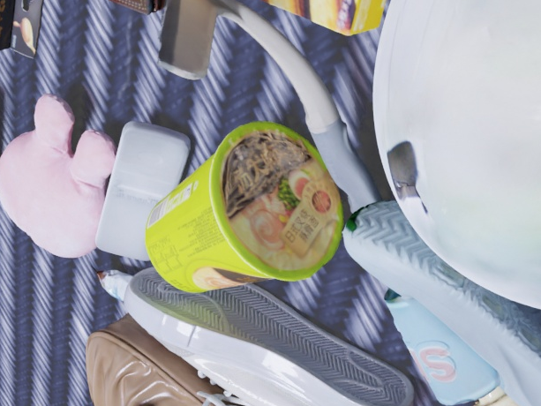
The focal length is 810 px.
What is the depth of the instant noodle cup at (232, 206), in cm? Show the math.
Opposite edges: (146, 219), (343, 219)
Actual size: about 14.3 cm
Apparent size = 343 - 146 = 197 px
Depth = focal length * actual size / apparent size = 810 * 14.3 / 197 = 58.8 cm
